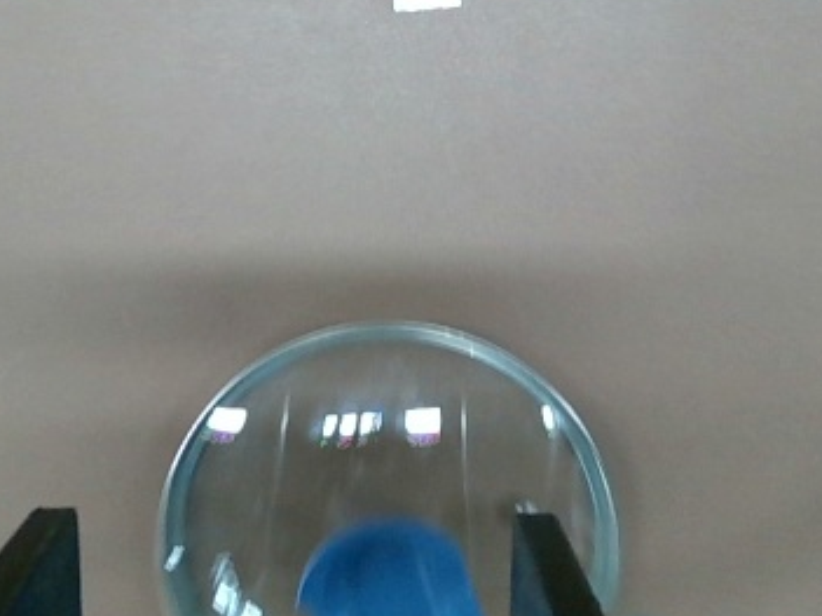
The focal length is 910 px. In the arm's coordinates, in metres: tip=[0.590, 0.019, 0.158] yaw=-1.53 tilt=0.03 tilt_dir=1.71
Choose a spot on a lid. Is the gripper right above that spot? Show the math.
Lid: at (350, 483)
Spot straight below the gripper: (340, 326)
Gap right in the picture ≈ 0.003 m
Gap up in the picture ≈ -0.060 m
Picture right, in the arm's axes = (cos(yaw), sin(yaw)) = (cos(-1.53), sin(-1.53)) = (0.041, -0.999)
Picture up, in the arm's axes = (-sin(yaw), cos(yaw)) = (0.999, 0.041)
Move = gap right × picture right + gap up × picture up = 0.003 × (0.041, -0.999) + (-0.060) × (0.999, 0.041) = (-0.060, -0.005) m
New position = tip + move = (0.590, 0.019) + (-0.060, -0.005) = (0.530, 0.014) m
Length of the move = √((-0.060)² + (-0.005)²) = 0.060 m
Lined up (within 0.02 m)? 0.060 ≥ 0.02, so no
